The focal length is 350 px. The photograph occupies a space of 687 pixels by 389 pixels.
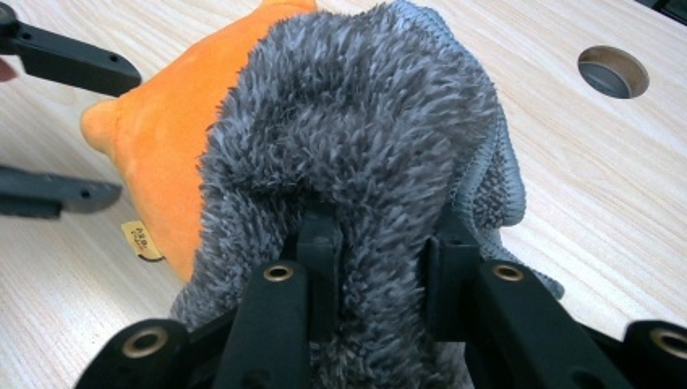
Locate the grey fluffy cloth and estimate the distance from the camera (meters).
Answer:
(365, 138), 0.079 meters

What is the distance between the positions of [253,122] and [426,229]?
4.8 cm

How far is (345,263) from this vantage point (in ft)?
0.271

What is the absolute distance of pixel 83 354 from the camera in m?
0.170

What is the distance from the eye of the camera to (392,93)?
0.259 ft

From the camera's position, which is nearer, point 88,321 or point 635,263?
point 88,321

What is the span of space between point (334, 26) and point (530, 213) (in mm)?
177

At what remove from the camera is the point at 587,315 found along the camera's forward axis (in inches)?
7.34

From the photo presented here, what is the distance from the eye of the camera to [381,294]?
79mm

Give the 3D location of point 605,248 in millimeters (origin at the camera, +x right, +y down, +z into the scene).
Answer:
(152, 31, 201)

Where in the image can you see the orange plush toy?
(167,138)

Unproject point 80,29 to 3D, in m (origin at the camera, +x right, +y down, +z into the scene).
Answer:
(-0.190, -0.120, 0.253)

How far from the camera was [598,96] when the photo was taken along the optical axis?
24.4 cm

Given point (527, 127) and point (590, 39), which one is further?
point (590, 39)

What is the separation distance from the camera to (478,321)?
0.223 feet

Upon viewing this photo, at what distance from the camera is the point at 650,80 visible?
0.824ft

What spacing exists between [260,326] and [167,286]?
153mm

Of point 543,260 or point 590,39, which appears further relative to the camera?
point 590,39

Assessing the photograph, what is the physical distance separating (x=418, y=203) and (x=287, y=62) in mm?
44
